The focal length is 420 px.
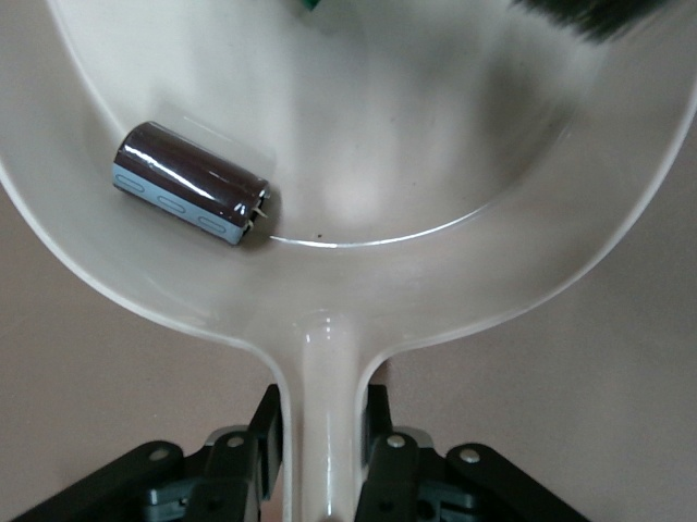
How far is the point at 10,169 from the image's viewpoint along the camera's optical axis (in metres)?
0.125

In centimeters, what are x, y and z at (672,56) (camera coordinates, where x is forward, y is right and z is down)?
(13.9, 10.6, -6.9)

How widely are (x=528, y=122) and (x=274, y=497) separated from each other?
235 mm

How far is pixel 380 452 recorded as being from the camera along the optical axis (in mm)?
112

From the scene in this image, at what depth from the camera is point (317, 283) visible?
0.558ft

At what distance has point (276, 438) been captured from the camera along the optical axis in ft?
0.448

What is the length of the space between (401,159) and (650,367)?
6.23 inches

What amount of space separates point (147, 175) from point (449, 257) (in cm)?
12.2

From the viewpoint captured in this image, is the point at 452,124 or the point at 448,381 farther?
the point at 448,381

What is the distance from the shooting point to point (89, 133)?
15.8 cm

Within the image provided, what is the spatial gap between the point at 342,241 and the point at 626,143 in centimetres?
11.2

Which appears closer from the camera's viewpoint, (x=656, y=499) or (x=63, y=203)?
(x=63, y=203)

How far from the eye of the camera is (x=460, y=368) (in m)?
0.209

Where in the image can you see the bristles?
[588, 13]

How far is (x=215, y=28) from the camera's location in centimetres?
16.1

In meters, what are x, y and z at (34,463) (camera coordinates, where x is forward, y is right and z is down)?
(0.248, -0.188, 0.118)

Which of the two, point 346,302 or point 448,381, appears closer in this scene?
point 346,302

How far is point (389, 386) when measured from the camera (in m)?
0.215
